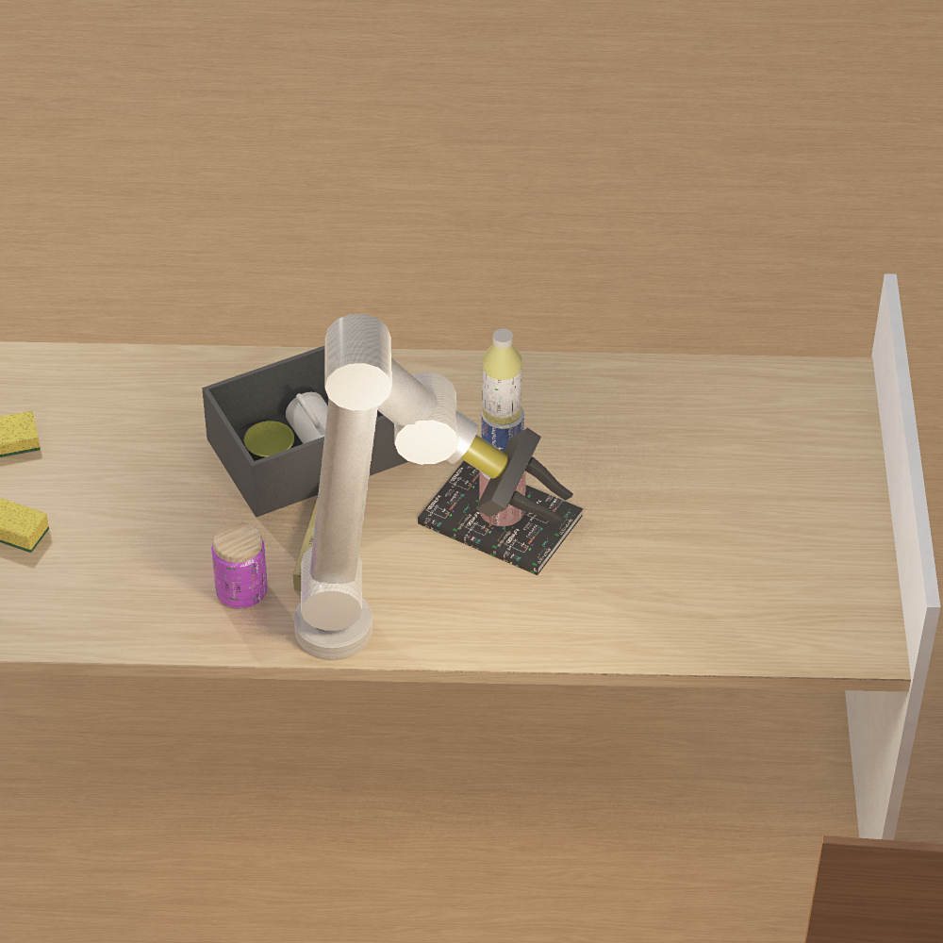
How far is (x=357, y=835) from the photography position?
4613mm

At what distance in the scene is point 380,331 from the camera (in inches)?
146.11

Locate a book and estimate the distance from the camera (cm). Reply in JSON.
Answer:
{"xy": [499, 542], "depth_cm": 423.8}

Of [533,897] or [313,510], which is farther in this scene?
[533,897]

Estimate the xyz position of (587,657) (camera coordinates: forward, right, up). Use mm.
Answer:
(4094, 180, -288)

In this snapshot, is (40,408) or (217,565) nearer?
(217,565)

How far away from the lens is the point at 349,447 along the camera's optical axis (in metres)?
3.787

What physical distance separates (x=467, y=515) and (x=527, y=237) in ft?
5.078

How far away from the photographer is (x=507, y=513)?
166.75 inches

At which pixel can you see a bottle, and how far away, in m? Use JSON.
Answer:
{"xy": [502, 379], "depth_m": 4.025}

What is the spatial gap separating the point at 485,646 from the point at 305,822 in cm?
70.0

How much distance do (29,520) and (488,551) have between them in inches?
29.00

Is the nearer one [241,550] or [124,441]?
[241,550]

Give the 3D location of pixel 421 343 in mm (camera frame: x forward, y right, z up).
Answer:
(5477, -102, 264)

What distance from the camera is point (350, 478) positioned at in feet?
12.577

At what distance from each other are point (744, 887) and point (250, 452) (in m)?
1.129

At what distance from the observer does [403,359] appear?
4.553 metres

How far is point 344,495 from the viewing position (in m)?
3.858

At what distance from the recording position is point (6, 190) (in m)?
5.811
